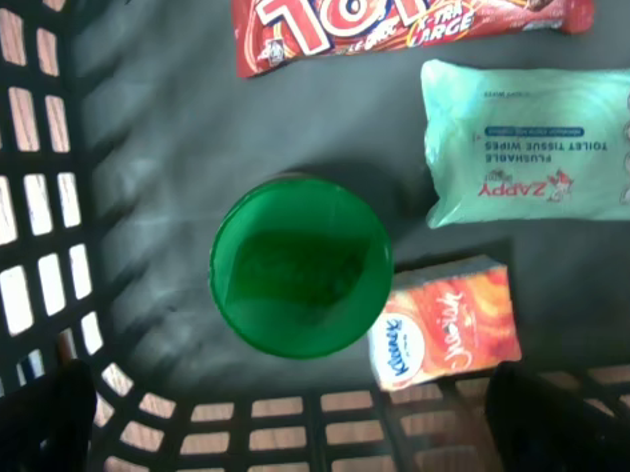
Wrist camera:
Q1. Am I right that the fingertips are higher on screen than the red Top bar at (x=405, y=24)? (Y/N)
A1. N.

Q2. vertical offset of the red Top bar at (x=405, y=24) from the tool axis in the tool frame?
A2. Up: 7.1 centimetres.

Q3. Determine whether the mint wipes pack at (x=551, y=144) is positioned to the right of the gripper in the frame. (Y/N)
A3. Y.

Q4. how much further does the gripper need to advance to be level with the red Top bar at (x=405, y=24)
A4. 16.4 centimetres.

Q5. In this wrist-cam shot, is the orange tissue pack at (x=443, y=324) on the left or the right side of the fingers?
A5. Right.

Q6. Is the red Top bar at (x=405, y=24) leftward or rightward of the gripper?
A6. Right.

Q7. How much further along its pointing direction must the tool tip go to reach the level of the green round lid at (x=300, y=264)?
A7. 6.4 centimetres.

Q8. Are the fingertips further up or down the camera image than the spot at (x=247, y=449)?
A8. Up.

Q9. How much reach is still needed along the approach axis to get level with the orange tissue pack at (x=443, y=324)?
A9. 10.5 centimetres.

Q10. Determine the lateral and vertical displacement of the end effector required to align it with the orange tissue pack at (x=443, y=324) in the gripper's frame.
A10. Right: 8.0 centimetres, down: 6.5 centimetres.

